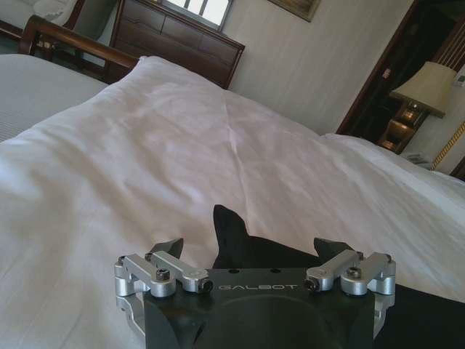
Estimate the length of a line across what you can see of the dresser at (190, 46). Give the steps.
True size ≈ 114.4 cm
Opposite edges: (116, 17), (237, 65)
Apparent size = sqrt((237 - 116)^2 + (65 - 17)^2) = 130 px
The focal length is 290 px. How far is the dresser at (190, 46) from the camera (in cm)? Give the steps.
Depth = focal length * true size / apparent size = 290 * 114.4 / 130 = 255.2 cm
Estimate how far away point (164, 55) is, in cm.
267.7
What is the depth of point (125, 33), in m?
2.55
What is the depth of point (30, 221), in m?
0.22
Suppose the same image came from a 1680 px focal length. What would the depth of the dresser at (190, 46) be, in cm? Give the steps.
Depth = focal length * true size / apparent size = 1680 * 114.4 / 130 = 1478.4 cm
